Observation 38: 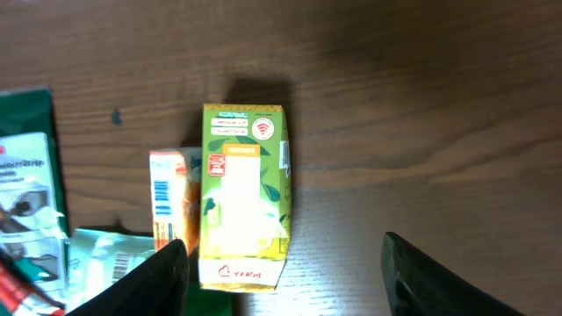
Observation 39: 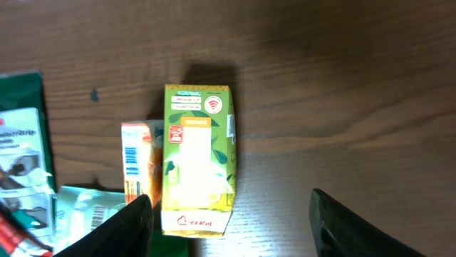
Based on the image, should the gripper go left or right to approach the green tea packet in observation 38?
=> Left.
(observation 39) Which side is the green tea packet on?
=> Left.
